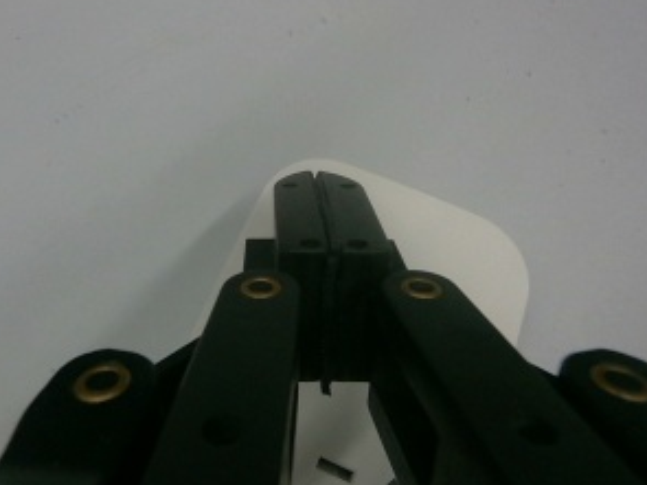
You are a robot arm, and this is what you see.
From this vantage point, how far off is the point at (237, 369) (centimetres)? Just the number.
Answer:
5.9
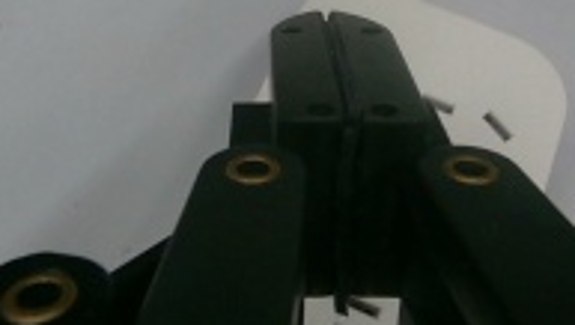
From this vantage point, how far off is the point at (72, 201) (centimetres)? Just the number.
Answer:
17.4
